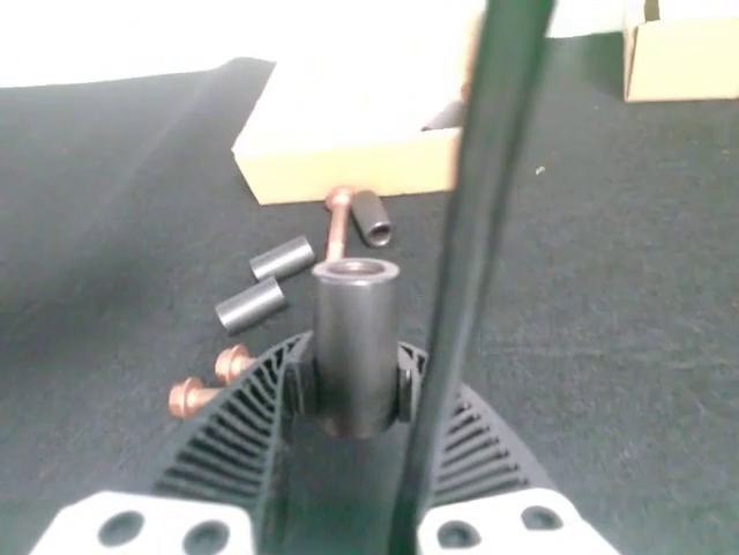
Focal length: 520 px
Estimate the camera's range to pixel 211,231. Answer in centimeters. approx. 31.7 cm
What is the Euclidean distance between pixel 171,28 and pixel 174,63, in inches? approx. 1.4 in
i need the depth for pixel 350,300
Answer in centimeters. approx. 10.4 cm
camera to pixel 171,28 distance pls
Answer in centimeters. approx. 49.2 cm
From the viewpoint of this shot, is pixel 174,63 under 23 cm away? no
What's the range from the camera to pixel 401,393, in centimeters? approx. 11.6 cm
